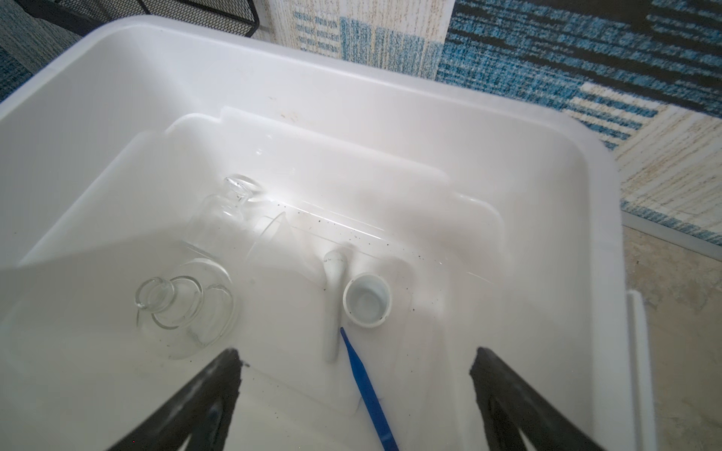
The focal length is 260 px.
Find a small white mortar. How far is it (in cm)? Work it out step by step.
Pixel: (367, 299)
Edge pixels: (343, 293), (391, 307)
Size in the image = sqrt((391 - 343)^2 + (307 - 293)^2) = 50 px
Actual size ≈ 4.9 cm
Depth = focal length * actual size / size in the image = 260 * 4.9 / 50 = 25.5 cm
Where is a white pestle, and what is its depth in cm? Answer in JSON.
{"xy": [333, 312], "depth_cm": 25.9}
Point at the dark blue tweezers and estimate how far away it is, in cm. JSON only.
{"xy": [367, 386], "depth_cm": 23.1}
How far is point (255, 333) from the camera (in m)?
0.253
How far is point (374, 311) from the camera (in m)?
0.256
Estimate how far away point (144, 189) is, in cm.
20.6
